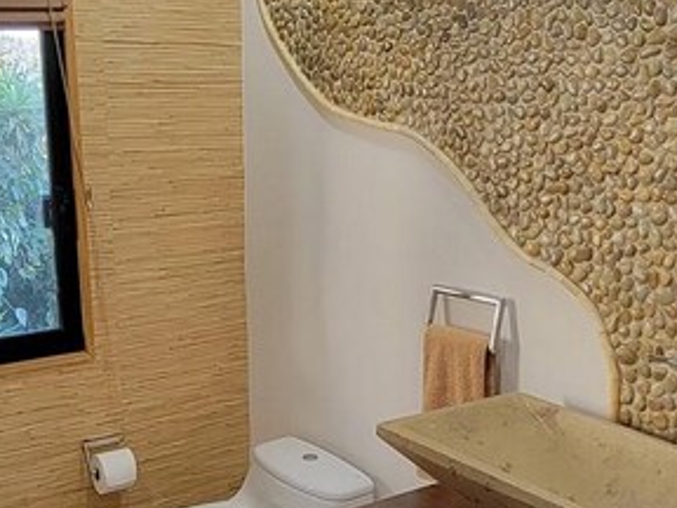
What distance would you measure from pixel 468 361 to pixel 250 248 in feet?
3.45

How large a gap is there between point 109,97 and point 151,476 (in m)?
1.20

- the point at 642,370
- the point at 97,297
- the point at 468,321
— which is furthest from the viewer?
the point at 97,297

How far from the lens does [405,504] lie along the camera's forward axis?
187 cm

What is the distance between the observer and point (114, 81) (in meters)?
2.59

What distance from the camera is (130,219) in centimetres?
267

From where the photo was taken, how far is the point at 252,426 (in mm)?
3015

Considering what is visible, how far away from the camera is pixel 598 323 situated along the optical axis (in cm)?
186

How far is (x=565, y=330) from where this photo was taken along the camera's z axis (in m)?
1.93

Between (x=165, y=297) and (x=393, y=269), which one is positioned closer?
(x=393, y=269)

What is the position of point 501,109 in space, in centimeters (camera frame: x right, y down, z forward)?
(35, -31, 201)

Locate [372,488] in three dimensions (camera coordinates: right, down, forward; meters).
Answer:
(0.09, 0.64, 2.42)

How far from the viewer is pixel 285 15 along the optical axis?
259 centimetres

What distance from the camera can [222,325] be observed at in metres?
2.92

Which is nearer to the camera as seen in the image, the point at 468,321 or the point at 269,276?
the point at 468,321

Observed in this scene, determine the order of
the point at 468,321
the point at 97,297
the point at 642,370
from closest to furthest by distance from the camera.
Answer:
1. the point at 642,370
2. the point at 468,321
3. the point at 97,297

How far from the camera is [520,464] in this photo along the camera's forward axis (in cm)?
178

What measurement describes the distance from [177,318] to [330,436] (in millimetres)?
618

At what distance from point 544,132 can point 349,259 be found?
2.43 feet

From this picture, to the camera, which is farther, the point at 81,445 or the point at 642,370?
the point at 81,445

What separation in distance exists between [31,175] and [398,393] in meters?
1.23

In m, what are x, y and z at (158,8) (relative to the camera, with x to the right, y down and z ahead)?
(-0.53, -0.71, 2.64)

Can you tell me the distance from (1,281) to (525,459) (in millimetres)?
1591
